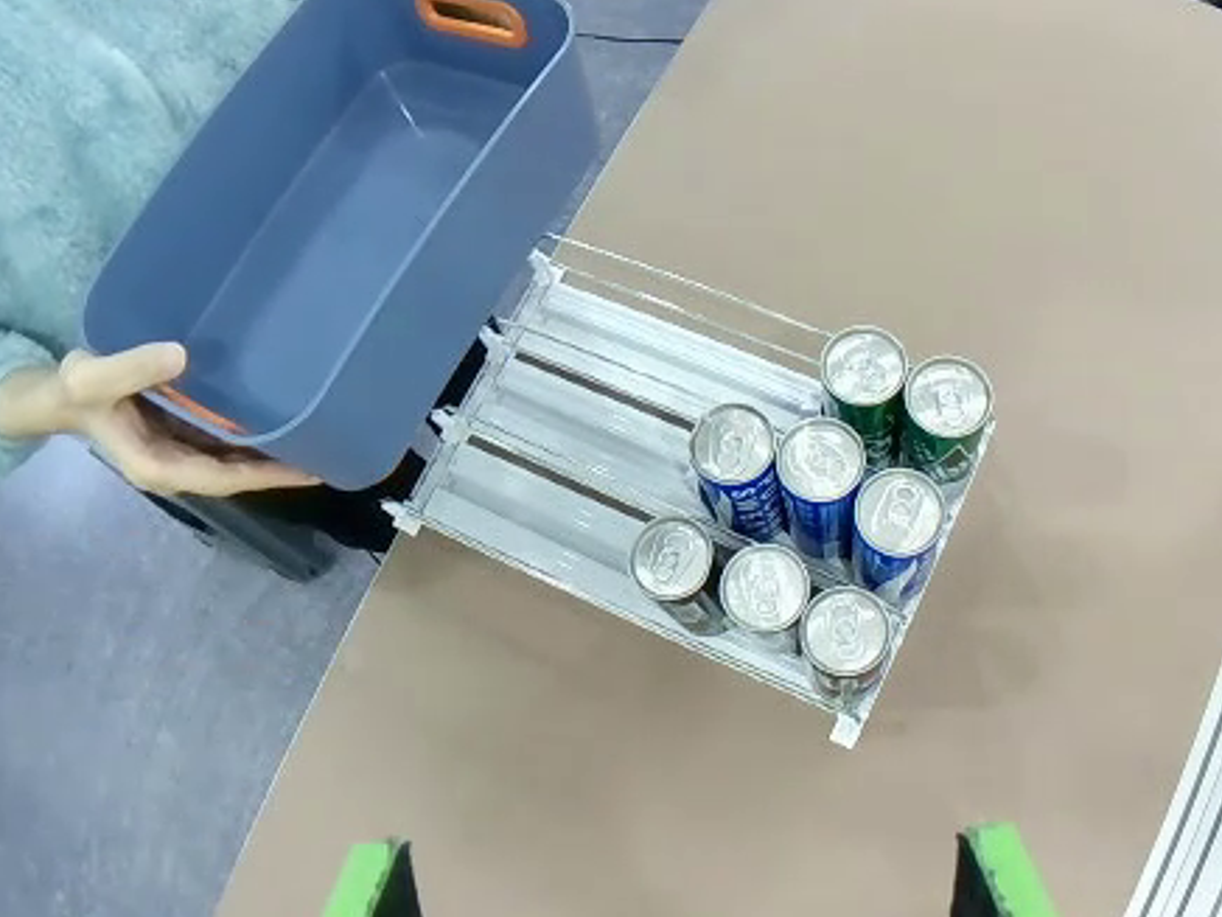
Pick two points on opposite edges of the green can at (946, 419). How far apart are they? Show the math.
Actual size ≈ 5.0 cm
Endpoints: (906, 419), (990, 419)
Size in the image = 990 - 906 = 84 px
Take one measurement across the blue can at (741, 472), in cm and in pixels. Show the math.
Actual size ≈ 4.4 cm
Endpoints: (699, 478), (774, 469)
Size in the image = √((774 - 699)² + (478 - 469)²) = 76 px
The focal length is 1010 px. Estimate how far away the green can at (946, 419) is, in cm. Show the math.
Distance = focal length · actual size / size in the image = 1010 · 5.0 / 84 = 60.1 cm
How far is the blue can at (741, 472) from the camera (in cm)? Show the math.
Distance = focal length · actual size / size in the image = 1010 · 4.4 / 76 = 58.5 cm
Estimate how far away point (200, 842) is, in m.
1.619
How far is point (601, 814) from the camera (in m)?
0.679
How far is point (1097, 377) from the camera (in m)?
0.707
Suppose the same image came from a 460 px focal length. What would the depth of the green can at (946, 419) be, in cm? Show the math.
Distance = focal length · actual size / size in the image = 460 · 5.0 / 84 = 27.4 cm
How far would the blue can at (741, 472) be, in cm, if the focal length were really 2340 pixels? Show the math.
Distance = focal length · actual size / size in the image = 2340 · 4.4 / 76 = 135.5 cm
